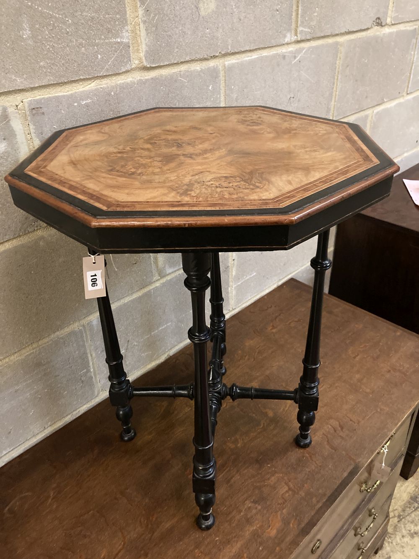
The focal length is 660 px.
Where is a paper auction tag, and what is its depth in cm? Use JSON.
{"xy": [94, 276], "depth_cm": 113.3}
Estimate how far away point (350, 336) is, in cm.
182.7
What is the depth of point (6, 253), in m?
1.310
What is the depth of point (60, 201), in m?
0.992
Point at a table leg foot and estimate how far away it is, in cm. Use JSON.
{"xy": [304, 428], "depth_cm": 144.4}
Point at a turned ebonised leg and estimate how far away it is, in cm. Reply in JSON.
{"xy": [200, 387], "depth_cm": 117.5}
